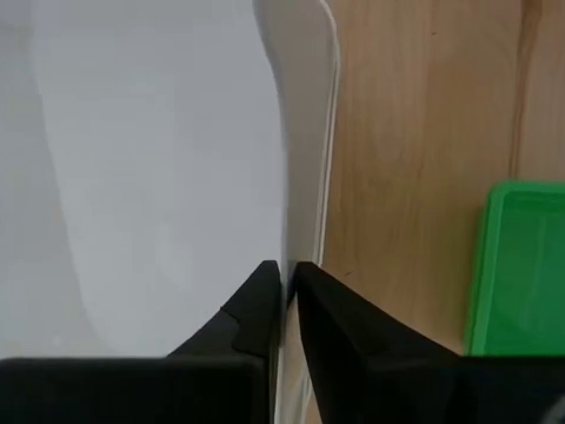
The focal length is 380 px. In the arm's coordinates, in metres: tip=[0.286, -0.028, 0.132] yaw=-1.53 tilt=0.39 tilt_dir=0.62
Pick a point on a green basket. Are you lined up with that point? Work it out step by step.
Green basket: at (549, 287)
Spot straight below the gripper: (317, 240)
Gap right in the image: about 0.131 m
Gap up in the image: about -0.025 m
Image right, in the arm's axes = (cos(yaw), sin(yaw)) = (cos(-1.53), sin(-1.53)) = (0.041, -0.999)
Image up, in the arm's axes = (-sin(yaw), cos(yaw)) = (0.999, 0.041)
Move = gap right * image right + gap up * image up = 0.131 * (0.041, -0.999) + (-0.025) * (0.999, 0.041) = (-0.020, -0.132) m
Goal = tip + move = (0.286, -0.028) + (-0.020, -0.132) = (0.266, -0.160) m
Distance to move = sqrt((-0.020)^2 + (-0.132)^2) = 0.134 m
Lined up (within 0.02 m)? 0.134 >= 0.02, so no
